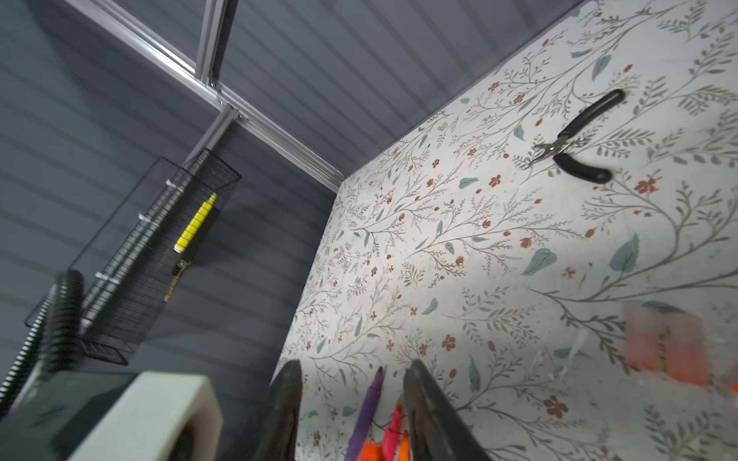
<question>Range to the purple pen at <368, 405>? Give it in centimetres.</question>
<answer>about 33 centimetres</answer>
<question>Give me the depth of the spot at pixel <221, 134>. Give it in centimetres.</question>
<answer>about 67 centimetres</answer>
<question>Based on this photo, what's the distance between the spot at pixel <102, 386> and the purple pen at <368, 405>? Give it in centimetres.</question>
<answer>about 32 centimetres</answer>
<question>I want to know how far the spot at pixel <321, 26> is from the camera. Give it in centimetres.</question>
<answer>about 52 centimetres</answer>
<question>Please report the distance between the lens and the spot at pixel <183, 353>. Give it in centimetres.</question>
<answer>about 54 centimetres</answer>
<question>How far is the spot at pixel <225, 391> located from the spot at pixel <321, 26>? Give it in centimetres.</question>
<answer>about 75 centimetres</answer>
<question>From where this photo was taken, how far away is the spot at pixel <326, 279>? Give it in centimetres.</question>
<answer>about 61 centimetres</answer>
<question>The spot at pixel <225, 391> and the spot at pixel <102, 386>: which one is nearer to the camera?</question>
<answer>the spot at pixel <102, 386></answer>
